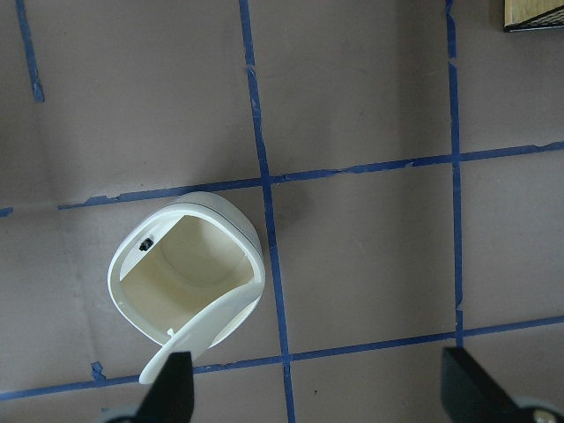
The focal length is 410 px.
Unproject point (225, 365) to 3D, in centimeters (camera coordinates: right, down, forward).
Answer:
(-7.7, 20.2, 53.8)

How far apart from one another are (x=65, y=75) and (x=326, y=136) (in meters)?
0.303

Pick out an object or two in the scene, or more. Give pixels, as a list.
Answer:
- trash can [233,220]

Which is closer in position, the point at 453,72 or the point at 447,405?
the point at 447,405

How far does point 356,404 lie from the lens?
1.841 feet

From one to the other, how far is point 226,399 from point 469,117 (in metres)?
0.476

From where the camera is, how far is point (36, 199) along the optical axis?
1.584 ft

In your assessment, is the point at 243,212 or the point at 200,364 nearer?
the point at 243,212

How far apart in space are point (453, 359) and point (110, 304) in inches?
18.51

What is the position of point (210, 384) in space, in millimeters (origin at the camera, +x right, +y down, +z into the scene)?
(-97, 229, 542)

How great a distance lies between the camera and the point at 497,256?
53.1 centimetres

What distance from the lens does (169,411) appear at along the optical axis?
0.117 m

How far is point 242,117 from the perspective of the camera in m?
0.478

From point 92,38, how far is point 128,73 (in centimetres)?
5.2

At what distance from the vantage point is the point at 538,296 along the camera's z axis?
0.546m

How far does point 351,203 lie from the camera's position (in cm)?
50.5

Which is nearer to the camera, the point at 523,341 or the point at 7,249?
the point at 7,249

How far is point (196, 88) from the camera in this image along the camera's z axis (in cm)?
46.8
